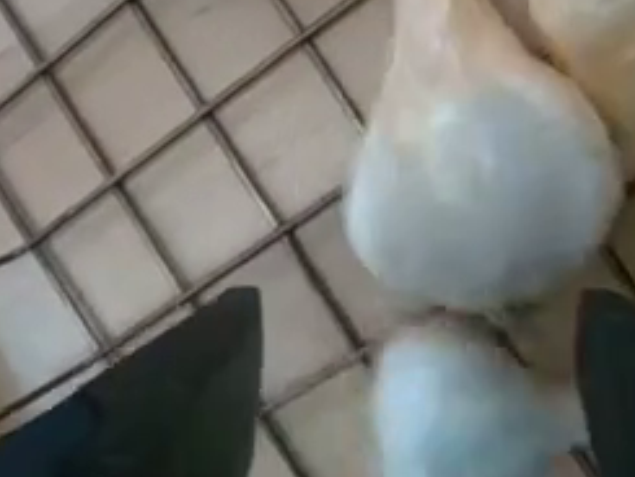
[INFO] the spot at pixel x=154, y=167 distance to camera (inches): 7.3
[INFO] depth diff the bulb at x=460, y=431 - the spot at pixel x=50, y=426 (inches): 3.1
[INFO] farthest of the spot at pixel x=115, y=442 and the spot at pixel x=527, y=130: spot at pixel x=527, y=130
[INFO] the spot at pixel x=480, y=247 distance from lens (inches): 5.2
